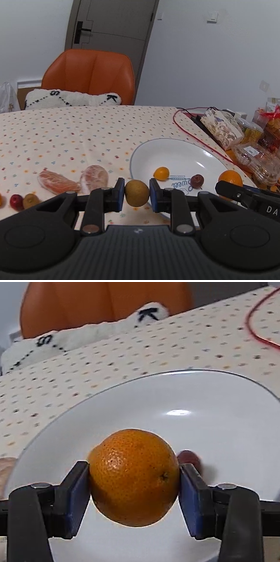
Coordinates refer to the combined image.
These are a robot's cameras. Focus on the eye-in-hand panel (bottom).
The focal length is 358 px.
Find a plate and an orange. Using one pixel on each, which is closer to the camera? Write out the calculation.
Plate: at (222, 404), depth: about 27.8 cm
Orange: at (134, 483), depth: about 12.1 cm
Depths: 12.1 < 27.8
Answer: orange
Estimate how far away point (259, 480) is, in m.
0.206
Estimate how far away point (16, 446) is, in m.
0.372
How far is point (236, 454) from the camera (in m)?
0.243
